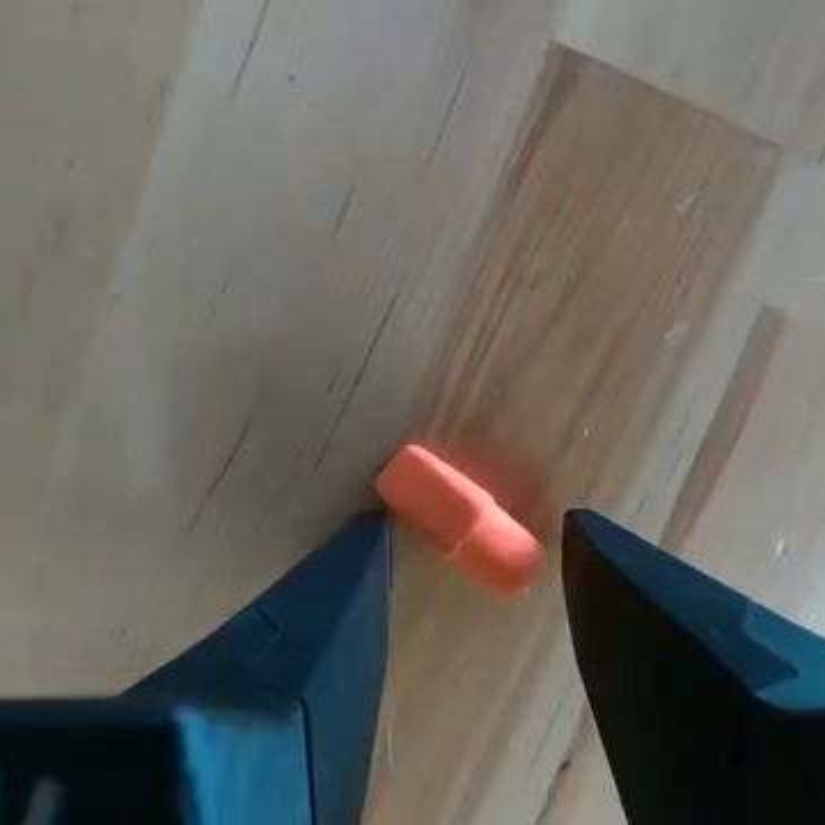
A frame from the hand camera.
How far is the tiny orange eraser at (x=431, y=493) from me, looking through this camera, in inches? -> From the viewpoint of this photo, the tiny orange eraser at (x=431, y=493) is 4.0 inches away.
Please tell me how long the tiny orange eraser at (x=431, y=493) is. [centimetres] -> The span of the tiny orange eraser at (x=431, y=493) along its longest direction is 2.5 centimetres.
